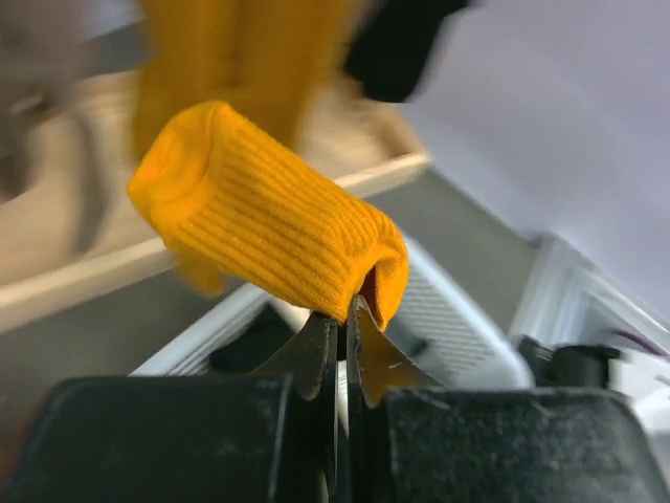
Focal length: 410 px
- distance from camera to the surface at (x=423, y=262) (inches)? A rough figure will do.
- 17 inches.
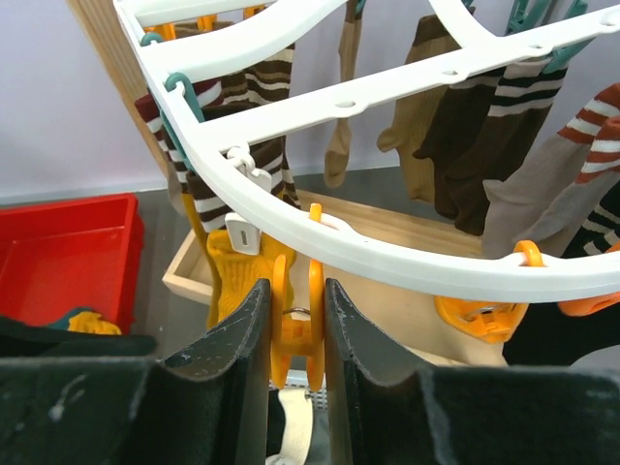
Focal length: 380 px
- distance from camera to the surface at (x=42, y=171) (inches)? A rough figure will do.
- 30 inches.
